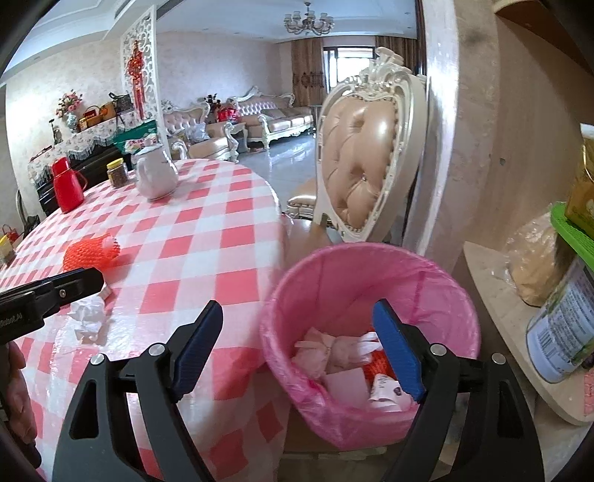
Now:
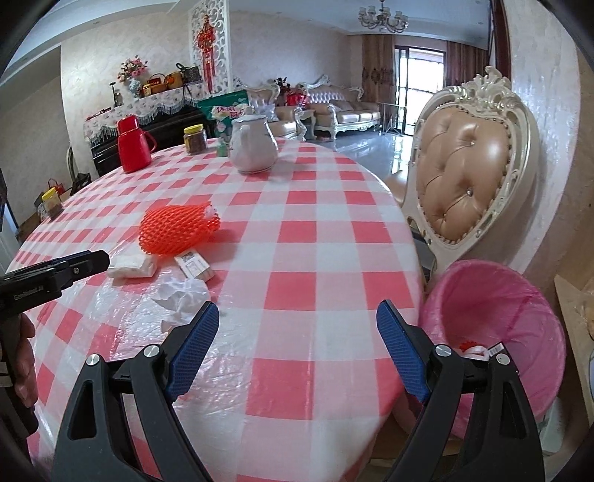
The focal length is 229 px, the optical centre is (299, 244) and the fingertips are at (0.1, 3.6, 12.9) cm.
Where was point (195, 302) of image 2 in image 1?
[93, 313]
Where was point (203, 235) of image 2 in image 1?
[104, 261]
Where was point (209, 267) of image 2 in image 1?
[107, 286]
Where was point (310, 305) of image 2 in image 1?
[170, 307]
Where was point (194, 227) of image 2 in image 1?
[95, 255]
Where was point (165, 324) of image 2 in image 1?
[78, 333]
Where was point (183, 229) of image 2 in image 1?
[88, 258]
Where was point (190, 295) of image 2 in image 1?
[89, 308]
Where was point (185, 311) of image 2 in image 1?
[86, 320]
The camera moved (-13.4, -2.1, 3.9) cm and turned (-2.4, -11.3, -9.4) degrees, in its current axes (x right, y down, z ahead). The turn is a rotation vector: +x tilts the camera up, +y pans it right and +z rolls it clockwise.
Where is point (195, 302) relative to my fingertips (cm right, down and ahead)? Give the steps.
Match in image 1: (93, 313)
Lens distortion: too large to triangulate
Depth ≈ 21.4 cm
Right of the camera ≈ -10.8 cm
Down from the camera ≈ 6.0 cm
From the fingertips = (right, down, depth) - fingertips = (-10.8, 6.0, 21.4) - (0.1, 3.6, 12.9) = (-10.9, 2.4, 8.5) cm
Would the fingertips close on that exact spot? no
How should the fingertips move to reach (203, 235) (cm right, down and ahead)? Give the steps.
Match in image 1: (104, 261)
Lens distortion: too large to triangulate
Depth ≈ 29.6 cm
Right of the camera ≈ -13.3 cm
Down from the camera ≈ -1.3 cm
From the fingertips = (right, down, depth) - fingertips = (-13.3, -1.3, 29.6) - (0.1, 3.6, 12.9) = (-13.4, -4.9, 16.7) cm
Would the fingertips close on that exact spot? no
